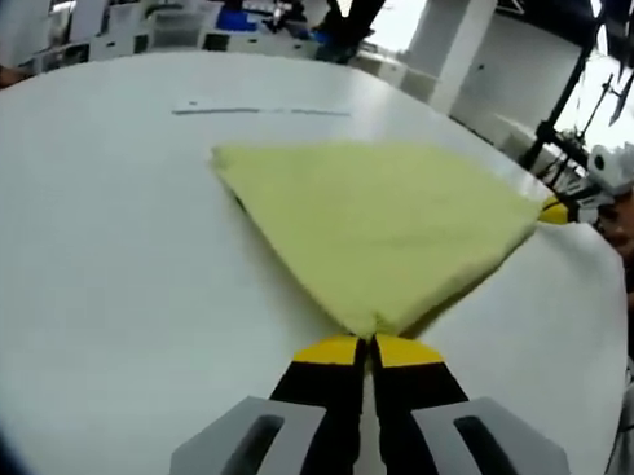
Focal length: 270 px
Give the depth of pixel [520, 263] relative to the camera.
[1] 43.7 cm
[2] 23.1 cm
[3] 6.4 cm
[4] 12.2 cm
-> [2] 23.1 cm
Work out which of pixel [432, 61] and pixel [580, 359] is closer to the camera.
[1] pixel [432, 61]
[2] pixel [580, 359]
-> [2] pixel [580, 359]
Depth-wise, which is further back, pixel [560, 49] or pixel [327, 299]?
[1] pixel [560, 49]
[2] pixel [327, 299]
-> [1] pixel [560, 49]
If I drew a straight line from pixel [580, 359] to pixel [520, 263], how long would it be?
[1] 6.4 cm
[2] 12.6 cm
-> [2] 12.6 cm
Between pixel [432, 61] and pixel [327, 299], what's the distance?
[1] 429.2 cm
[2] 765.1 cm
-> [1] 429.2 cm
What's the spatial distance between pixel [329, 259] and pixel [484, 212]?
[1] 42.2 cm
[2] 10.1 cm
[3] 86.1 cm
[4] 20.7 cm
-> [4] 20.7 cm
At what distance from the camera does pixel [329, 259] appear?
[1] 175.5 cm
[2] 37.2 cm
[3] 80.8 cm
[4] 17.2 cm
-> [4] 17.2 cm
